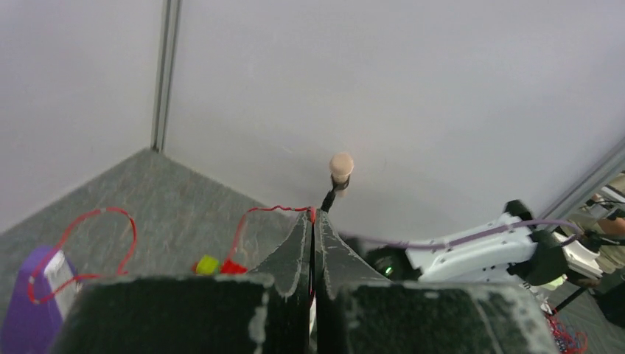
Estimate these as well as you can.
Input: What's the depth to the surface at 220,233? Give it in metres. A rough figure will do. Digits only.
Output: 0.77
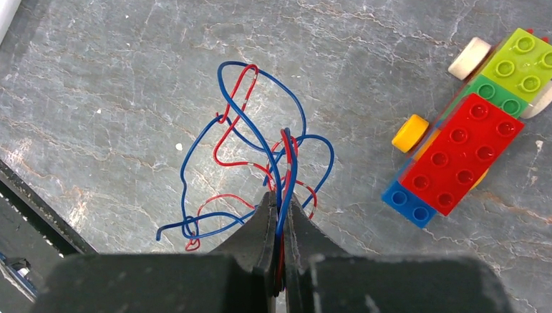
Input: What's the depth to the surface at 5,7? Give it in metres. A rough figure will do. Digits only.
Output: 0.31
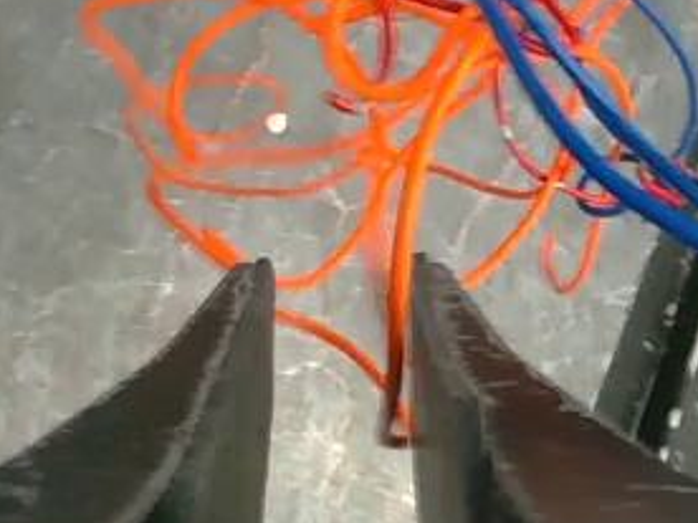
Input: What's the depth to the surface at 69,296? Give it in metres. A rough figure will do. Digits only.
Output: 0.32
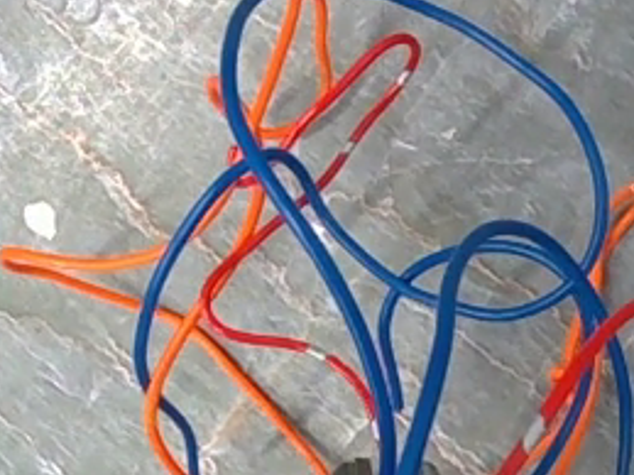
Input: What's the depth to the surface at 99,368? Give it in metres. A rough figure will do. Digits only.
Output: 0.21
